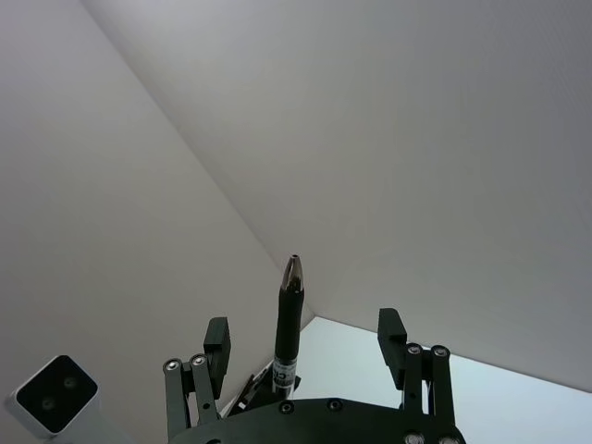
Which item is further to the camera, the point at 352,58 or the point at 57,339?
the point at 57,339

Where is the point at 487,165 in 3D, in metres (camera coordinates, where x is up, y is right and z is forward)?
(0.048, 0.164, 0.305)

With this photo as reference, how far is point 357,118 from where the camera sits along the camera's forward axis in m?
0.39

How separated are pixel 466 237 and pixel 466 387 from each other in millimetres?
237

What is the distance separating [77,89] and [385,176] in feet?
2.22

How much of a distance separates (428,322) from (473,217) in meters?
0.24

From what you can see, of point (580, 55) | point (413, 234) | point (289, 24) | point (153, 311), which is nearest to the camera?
point (580, 55)

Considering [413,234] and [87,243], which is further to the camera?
[87,243]

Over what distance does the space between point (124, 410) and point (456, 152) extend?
2.498 ft

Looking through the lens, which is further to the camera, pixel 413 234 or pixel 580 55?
pixel 413 234

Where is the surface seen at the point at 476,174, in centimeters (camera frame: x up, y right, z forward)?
(4.2, 16.1, 31.8)

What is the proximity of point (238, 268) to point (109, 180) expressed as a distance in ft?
1.11

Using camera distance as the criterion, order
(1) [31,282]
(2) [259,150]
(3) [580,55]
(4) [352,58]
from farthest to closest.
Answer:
(1) [31,282] → (2) [259,150] → (4) [352,58] → (3) [580,55]

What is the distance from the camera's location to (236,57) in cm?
48.5

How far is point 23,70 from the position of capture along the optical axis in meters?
0.70

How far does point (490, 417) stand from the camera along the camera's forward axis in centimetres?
42.8

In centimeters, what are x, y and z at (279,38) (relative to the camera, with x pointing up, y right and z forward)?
(20.2, -1.5, 39.8)

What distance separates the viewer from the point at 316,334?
861mm

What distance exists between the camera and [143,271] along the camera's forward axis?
2.512 feet

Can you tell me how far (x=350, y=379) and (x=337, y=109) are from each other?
49.0 cm

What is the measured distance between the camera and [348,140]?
0.42 meters

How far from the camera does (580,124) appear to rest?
23.5 cm

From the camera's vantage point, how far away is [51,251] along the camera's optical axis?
0.69 metres
